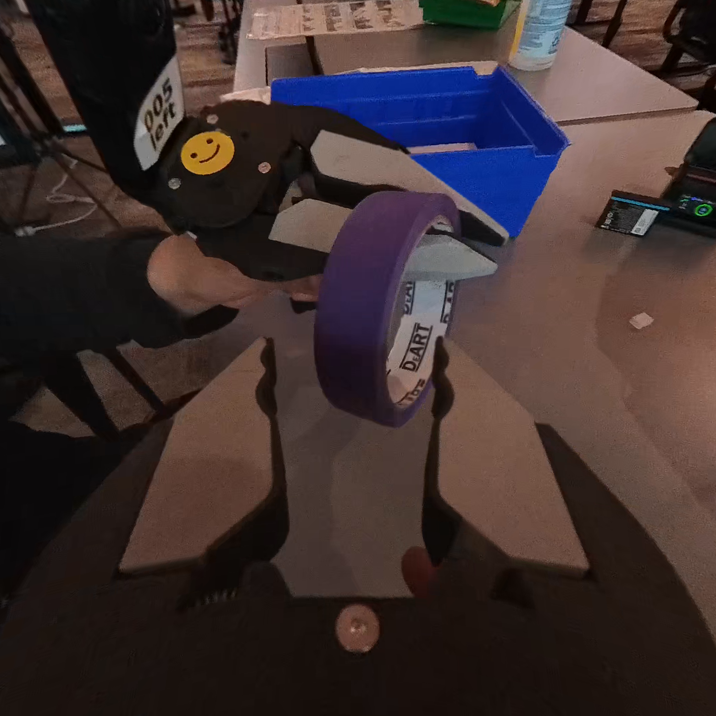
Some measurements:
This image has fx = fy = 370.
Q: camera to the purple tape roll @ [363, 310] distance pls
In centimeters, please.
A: 11.9 centimeters.
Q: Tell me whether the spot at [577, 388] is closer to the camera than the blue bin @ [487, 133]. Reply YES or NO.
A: YES.
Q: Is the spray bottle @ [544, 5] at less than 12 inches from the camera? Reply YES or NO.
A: NO.
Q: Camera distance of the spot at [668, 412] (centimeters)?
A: 28.7 centimeters.
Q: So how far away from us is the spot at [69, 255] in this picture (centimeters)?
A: 27.8 centimeters.
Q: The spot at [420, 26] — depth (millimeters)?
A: 932 millimeters.
